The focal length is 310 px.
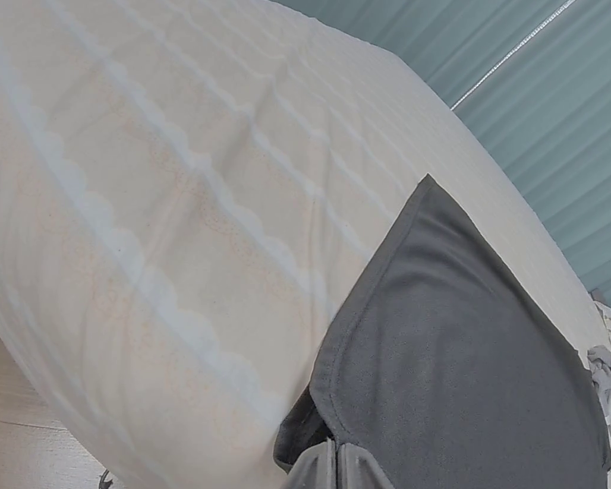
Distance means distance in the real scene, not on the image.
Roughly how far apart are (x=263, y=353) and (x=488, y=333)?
240 mm

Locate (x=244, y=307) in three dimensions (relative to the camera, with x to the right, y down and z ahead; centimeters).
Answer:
(-3.3, 3.4, 16.4)

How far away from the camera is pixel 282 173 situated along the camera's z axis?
0.822 feet

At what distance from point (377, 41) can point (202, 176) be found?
1878mm

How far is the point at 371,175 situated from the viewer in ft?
1.120

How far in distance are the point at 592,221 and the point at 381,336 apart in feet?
6.100

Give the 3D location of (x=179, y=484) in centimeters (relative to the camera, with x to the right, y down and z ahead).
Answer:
(-6.8, 12.0, 12.4)

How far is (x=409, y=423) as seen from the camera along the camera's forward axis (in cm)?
16.3

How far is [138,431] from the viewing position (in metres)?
0.123

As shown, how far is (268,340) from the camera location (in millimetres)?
160

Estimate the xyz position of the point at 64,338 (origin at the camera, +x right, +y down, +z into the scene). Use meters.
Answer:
(-0.122, 0.042, 0.128)

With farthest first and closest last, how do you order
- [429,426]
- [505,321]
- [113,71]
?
1. [505,321]
2. [113,71]
3. [429,426]

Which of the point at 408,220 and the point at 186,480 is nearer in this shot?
the point at 186,480

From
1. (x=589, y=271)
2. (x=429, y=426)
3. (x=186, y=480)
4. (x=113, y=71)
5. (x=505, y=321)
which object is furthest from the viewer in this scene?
(x=589, y=271)

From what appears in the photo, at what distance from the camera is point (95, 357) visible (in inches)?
4.93

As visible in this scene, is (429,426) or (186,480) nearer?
(186,480)

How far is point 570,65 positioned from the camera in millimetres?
1108

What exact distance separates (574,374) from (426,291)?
1.229ft

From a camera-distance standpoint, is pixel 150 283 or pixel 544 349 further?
pixel 544 349

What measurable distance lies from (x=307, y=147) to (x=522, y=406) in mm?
336

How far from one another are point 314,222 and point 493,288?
0.250 m

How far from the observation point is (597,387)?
44.7 cm

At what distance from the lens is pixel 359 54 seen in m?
0.736
